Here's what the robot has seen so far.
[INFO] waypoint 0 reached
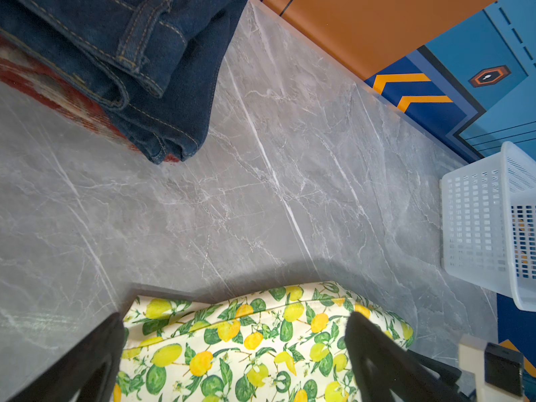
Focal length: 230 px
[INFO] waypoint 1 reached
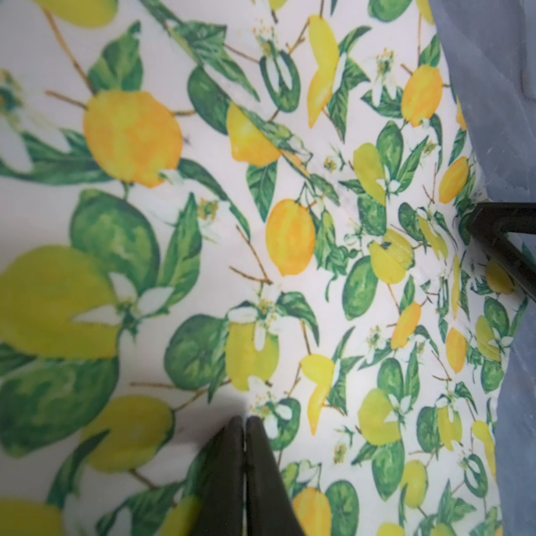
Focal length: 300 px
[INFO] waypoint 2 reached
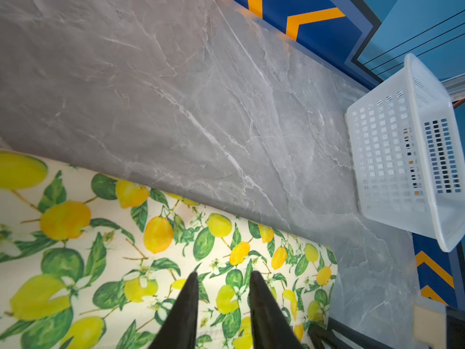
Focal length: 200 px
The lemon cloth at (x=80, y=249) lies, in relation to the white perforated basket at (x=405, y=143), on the left side of it in the image.
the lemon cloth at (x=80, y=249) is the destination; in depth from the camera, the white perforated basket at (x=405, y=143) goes closer
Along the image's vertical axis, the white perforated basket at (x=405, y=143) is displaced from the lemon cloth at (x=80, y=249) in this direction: up.
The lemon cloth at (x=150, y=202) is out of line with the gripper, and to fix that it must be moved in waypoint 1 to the right.
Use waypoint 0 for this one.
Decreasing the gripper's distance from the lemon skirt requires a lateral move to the right.
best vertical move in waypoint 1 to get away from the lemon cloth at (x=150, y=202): down
